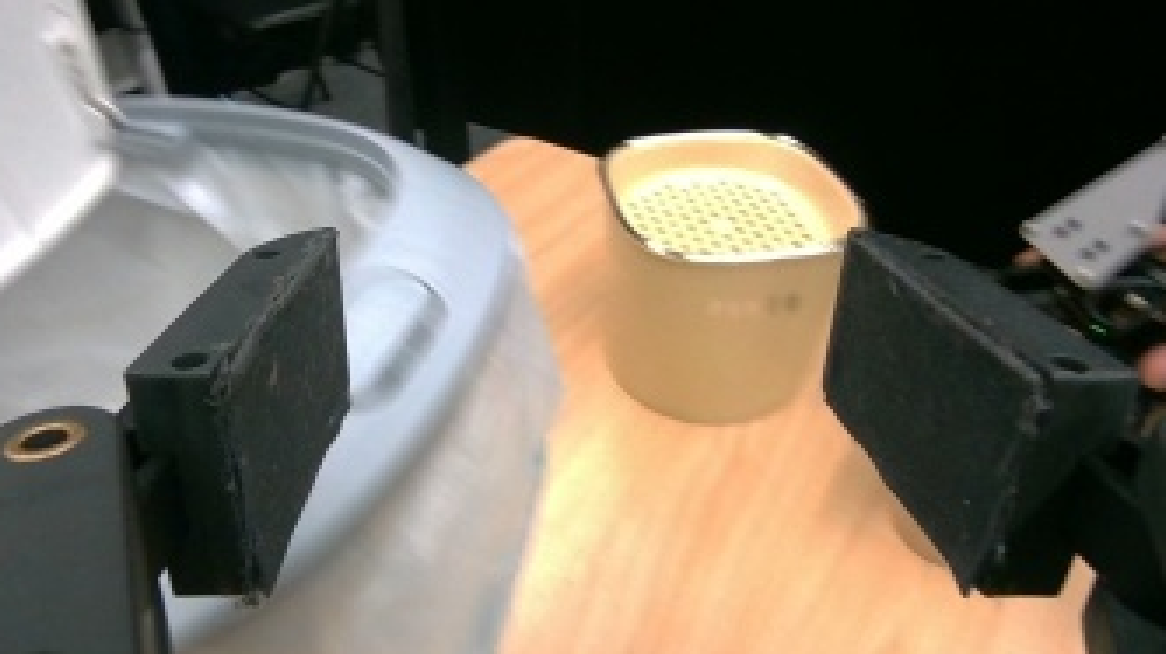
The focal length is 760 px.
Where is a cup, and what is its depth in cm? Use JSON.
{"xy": [733, 215], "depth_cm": 47.0}
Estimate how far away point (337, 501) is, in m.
0.134
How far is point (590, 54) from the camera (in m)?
1.463
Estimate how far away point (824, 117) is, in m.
1.160
